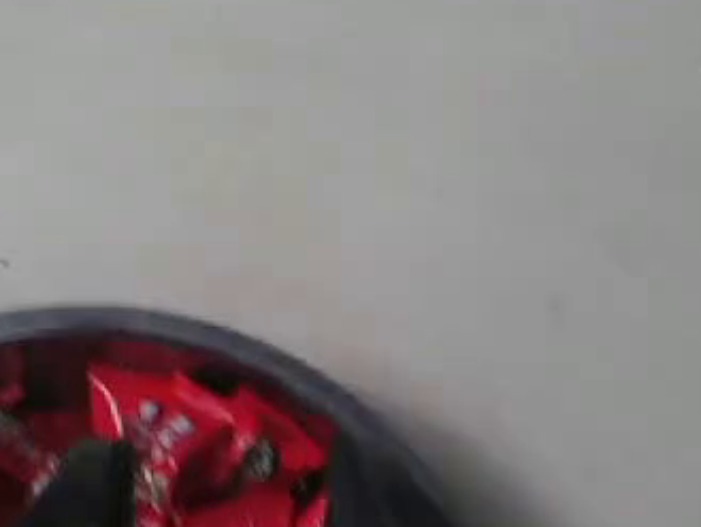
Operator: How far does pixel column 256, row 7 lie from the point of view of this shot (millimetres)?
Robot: 361 millimetres
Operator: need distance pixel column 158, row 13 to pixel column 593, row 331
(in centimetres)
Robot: 17.9 centimetres
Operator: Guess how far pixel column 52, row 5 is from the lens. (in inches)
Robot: 14.2 inches
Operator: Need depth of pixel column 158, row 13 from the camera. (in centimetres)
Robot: 36.0 centimetres
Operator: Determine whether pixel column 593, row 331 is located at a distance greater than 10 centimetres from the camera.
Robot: yes
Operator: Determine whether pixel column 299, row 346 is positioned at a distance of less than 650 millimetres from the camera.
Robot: yes
